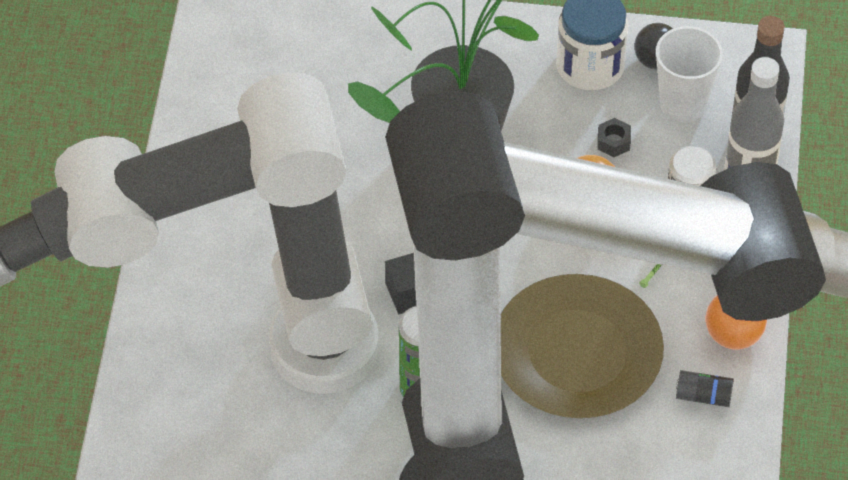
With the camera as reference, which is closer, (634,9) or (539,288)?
(539,288)

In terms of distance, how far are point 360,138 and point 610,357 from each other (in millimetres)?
422

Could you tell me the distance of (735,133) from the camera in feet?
11.168

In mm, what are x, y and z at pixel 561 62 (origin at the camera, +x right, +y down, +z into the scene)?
(165, -213, 3586)

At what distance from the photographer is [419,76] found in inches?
136.91

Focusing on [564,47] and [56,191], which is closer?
[56,191]

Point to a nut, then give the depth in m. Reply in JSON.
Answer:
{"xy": [614, 129], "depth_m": 3.556}

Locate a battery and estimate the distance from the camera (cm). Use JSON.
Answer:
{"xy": [704, 388], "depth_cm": 332.7}

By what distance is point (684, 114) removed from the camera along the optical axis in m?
3.558

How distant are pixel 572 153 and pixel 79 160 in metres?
0.692

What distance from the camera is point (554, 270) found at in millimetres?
3454

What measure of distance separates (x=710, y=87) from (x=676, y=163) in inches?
7.37

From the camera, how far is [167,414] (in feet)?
10.970

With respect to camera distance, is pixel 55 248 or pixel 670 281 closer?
pixel 55 248

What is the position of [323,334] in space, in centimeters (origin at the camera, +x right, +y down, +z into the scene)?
(-11.0, 10.3, 327.2)

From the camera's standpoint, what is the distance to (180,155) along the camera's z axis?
3.065 metres

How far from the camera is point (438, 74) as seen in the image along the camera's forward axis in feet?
11.414

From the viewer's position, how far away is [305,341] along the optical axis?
10.747 ft

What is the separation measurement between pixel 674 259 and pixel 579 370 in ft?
1.745
